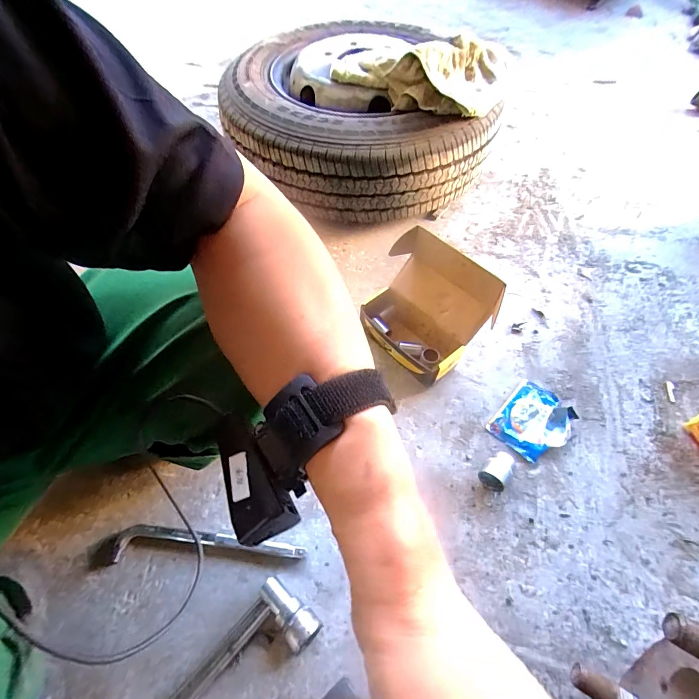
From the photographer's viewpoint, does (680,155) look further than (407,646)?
Yes

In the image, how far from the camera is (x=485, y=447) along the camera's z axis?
568 mm

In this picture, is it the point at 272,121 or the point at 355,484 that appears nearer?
the point at 355,484

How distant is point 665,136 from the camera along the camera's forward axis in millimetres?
1099

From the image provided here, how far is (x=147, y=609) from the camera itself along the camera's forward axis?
1.507 ft

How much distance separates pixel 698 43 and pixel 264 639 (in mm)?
2187

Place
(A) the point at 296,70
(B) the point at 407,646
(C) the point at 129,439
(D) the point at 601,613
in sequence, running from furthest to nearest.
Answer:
(A) the point at 296,70 → (D) the point at 601,613 → (C) the point at 129,439 → (B) the point at 407,646

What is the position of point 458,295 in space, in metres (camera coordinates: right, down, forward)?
(0.174, -0.086, 0.590)

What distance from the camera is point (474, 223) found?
0.833 m

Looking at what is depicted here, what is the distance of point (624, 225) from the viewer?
82.6 centimetres

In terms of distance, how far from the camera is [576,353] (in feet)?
2.156

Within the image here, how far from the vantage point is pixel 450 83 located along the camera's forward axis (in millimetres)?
700

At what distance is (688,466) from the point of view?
551 mm

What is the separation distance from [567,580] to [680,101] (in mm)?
1537

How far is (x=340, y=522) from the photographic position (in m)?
0.166

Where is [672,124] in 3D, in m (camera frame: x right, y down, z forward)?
(0.965, -0.672, 1.108)

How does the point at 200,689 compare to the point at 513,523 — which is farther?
the point at 513,523

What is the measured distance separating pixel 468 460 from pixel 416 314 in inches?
9.88

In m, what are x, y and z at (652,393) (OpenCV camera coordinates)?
(0.504, 0.073, 0.616)

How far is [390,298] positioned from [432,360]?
143mm

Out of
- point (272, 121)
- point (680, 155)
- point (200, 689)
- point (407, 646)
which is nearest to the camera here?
point (407, 646)

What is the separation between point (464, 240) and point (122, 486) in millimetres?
771

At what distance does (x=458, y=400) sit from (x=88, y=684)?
1.935 feet
